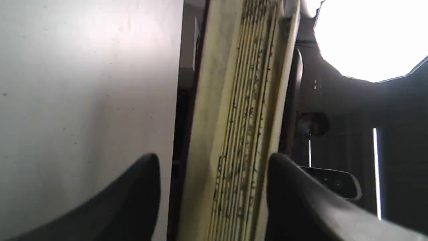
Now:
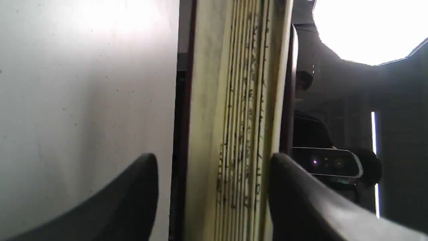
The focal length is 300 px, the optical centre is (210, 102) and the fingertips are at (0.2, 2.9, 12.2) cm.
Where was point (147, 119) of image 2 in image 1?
[148, 133]
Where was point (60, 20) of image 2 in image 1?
[64, 42]
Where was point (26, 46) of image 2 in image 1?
[31, 68]
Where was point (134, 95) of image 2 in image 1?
[135, 111]
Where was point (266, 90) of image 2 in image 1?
[266, 109]
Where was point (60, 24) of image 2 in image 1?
[65, 46]
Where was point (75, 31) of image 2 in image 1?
[79, 53]
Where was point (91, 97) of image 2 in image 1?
[92, 114]
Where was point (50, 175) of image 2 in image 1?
[49, 182]
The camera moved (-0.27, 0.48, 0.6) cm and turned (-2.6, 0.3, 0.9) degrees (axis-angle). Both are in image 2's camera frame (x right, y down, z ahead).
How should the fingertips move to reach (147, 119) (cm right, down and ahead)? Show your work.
In image 1: (148, 133)
Lens distortion: small
With the camera's turn undone = (148, 133) rotated by (2.6, -0.3, -0.9) degrees = (147, 120)
Parallax in y = 120 - 119 = 1 px, too small to triangulate
Depth ≈ 37.3 cm
Right of the camera = (x - centre x) × depth / focal length = (147 - 210) × 37.3 / 300 = -7.8 cm
Down from the camera = (y - centre y) × depth / focal length = (119 - 102) × 37.3 / 300 = 2.1 cm
From the fingertips = (right, down, depth) - fingertips = (-7.8, 2.1, 37.3) - (0.2, 2.9, 12.2) = (-8.0, -0.8, 25.1) cm
Between the fingers? no
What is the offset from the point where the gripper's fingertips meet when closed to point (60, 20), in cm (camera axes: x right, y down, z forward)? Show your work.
In image 1: (64, 42)
Lens distortion: small
With the camera's turn undone = (64, 42) rotated by (2.6, -0.3, -0.9) degrees = (60, 30)
Parallax in y = 30 - 20 = 10 px
Pixels from centre = 30 - 102 = -72 px
Depth = (focal length × move down - pixels from centre × move ahead) / parallax = (300 × 0.48 - (-72) × 0.6) / 10 = (144 - (-43.2)) / 10 = 187.2 / 10 = 18.7 cm
Right of the camera = (x - centre x) × depth / focal length = (60 - 210) × 18.7 / 300 = -9.3 cm
Down from the camera = (y - centre y) × depth / focal length = (20 - 102) × 18.7 / 300 = -5.1 cm
From the fingertips = (right, down, depth) - fingertips = (-9.3, -5.1, 18.7) - (0.2, 2.9, 12.2) = (-9.5, -8.0, 6.5) cm
Between the fingers? no
